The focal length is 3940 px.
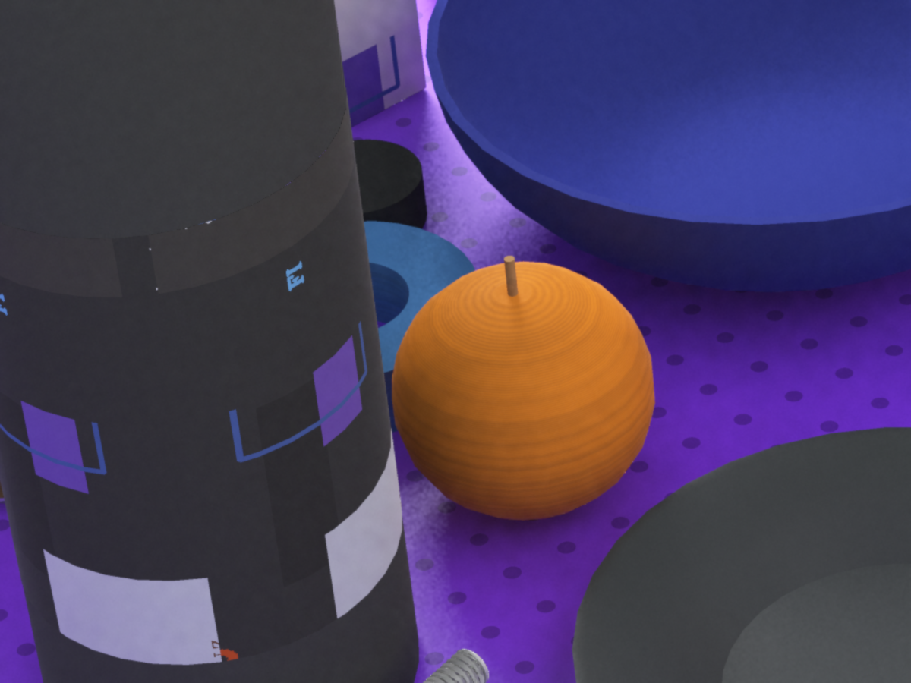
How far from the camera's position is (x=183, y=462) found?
2.724 ft

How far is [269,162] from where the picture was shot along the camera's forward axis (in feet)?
2.62

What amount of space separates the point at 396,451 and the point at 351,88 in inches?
5.83

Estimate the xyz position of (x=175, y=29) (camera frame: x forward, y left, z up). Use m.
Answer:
(0.770, 0.055, 0.061)

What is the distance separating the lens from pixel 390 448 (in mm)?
879

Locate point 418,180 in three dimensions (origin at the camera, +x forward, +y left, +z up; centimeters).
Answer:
(105.1, 1.0, 4.3)

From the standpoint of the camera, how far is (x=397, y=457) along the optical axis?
3.216 feet

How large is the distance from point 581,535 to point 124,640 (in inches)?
5.32

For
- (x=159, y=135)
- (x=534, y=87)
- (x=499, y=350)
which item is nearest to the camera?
(x=159, y=135)

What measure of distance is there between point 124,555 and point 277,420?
47mm

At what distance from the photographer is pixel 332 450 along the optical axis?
2.784 ft

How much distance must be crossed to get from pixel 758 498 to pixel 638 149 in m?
0.17

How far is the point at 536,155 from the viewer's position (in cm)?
105.5

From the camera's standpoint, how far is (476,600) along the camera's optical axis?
934 millimetres

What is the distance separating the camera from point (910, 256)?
97.4cm

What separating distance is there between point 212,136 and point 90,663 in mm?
147

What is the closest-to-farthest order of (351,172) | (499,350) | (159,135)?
1. (159,135)
2. (351,172)
3. (499,350)

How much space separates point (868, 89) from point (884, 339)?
10.8 centimetres

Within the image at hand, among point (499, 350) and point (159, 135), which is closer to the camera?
point (159, 135)

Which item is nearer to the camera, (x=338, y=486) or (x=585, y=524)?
(x=338, y=486)

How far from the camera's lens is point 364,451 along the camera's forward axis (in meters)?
0.86

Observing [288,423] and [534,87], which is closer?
[288,423]

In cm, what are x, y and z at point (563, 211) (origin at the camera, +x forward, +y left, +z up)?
(98.0, -2.7, 3.2)
